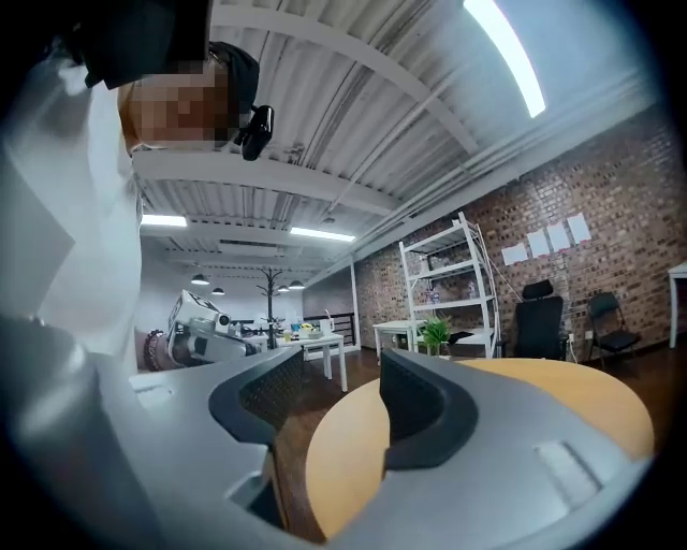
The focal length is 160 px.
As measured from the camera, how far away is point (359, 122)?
4.904ft

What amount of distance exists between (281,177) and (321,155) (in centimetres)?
61.7

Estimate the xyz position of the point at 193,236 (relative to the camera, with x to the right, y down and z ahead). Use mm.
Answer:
(-3264, -711, 2754)

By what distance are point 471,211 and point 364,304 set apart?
3277mm

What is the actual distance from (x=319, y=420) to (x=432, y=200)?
11.082ft

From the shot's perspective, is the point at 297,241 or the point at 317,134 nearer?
the point at 317,134

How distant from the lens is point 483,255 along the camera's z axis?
6.149 ft

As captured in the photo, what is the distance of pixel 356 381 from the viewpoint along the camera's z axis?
2.220 metres

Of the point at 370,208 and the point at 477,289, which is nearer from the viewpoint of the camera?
the point at 477,289

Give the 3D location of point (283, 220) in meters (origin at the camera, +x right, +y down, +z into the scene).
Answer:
(-1.323, -1.078, 3.386)

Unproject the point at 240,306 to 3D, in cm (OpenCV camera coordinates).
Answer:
(-376.8, 136.2, 529.9)

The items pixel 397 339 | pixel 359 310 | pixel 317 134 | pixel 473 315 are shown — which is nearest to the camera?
pixel 317 134

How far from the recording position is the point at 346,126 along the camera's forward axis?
5.007 feet

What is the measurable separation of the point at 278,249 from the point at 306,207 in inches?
79.42

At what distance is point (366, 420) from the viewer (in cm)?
41.1

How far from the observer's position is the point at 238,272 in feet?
18.009

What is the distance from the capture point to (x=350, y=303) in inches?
192.16

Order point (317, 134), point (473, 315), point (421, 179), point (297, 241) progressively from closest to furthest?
point (317, 134) → point (473, 315) → point (421, 179) → point (297, 241)

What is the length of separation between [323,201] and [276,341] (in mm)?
2484

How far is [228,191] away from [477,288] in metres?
4.010

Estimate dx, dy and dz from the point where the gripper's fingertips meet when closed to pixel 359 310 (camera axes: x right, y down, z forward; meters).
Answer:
(0.441, 1.132, 4.439)

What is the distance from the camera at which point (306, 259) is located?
18.141 ft

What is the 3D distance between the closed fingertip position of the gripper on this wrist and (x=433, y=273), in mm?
2216

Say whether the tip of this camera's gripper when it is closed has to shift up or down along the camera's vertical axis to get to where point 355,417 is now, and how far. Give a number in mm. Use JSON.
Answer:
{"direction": "down", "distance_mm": 445}

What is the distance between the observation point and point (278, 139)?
61.54 inches

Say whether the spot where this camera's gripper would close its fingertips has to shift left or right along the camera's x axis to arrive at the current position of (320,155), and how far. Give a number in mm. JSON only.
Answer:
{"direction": "left", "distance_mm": 308}

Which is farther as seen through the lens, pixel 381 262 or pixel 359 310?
pixel 359 310
